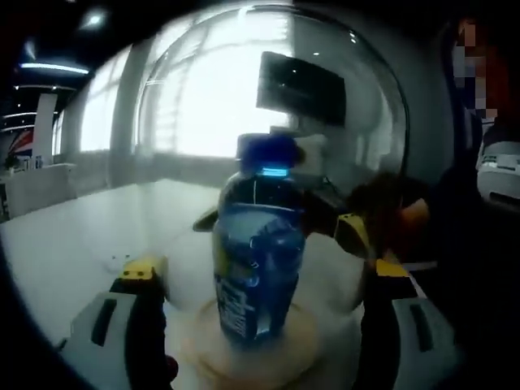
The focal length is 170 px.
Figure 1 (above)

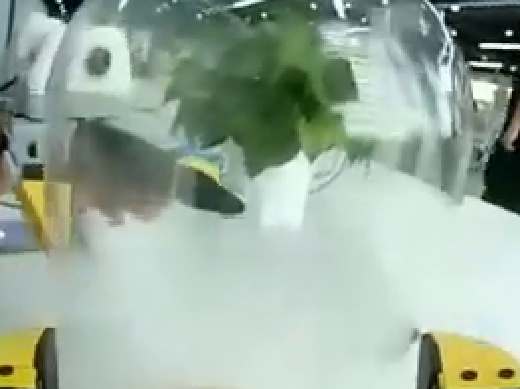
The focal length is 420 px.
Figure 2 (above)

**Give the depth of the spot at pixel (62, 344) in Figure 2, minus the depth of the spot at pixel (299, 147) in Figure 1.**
0.08 m.

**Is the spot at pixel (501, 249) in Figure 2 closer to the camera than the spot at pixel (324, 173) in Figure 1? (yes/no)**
No.

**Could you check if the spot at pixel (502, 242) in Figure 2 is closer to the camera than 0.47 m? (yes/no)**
No.

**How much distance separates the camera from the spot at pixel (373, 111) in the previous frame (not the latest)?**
0.98 m.

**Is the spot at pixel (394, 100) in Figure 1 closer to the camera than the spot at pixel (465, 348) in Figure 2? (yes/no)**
No.

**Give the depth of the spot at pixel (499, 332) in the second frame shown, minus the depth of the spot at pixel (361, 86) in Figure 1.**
-0.57 m.

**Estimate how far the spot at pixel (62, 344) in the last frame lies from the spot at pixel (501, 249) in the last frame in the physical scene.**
0.71 m.

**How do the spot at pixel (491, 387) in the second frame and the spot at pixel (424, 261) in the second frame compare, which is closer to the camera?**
The spot at pixel (491, 387) in the second frame.

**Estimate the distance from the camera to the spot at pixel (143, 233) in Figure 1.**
0.36 m.

